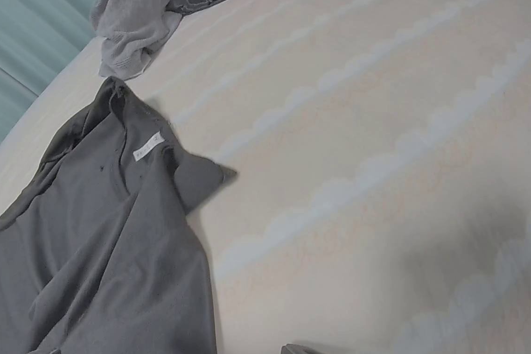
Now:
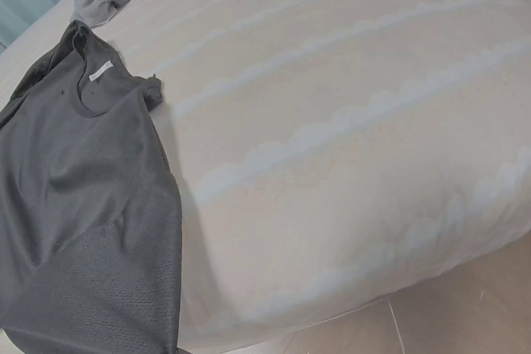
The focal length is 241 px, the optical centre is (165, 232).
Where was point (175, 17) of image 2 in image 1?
[232, 66]
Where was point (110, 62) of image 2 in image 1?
[160, 136]
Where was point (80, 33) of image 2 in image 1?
[118, 94]
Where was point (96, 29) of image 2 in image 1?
[131, 83]
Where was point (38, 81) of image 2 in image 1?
[73, 147]
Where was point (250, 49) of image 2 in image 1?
[363, 126]
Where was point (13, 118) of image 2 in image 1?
[48, 191]
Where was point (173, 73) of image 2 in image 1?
[255, 159]
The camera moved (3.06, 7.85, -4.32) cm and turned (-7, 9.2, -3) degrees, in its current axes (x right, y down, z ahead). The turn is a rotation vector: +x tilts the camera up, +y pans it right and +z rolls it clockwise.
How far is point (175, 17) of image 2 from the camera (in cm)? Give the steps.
Match in image 1: (232, 66)
Lens distortion: too large to triangulate
Depth ~ 23.3 cm
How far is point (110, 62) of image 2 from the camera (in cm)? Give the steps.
Match in image 1: (160, 136)
Lens distortion: too large to triangulate
Depth ~ 24.1 cm
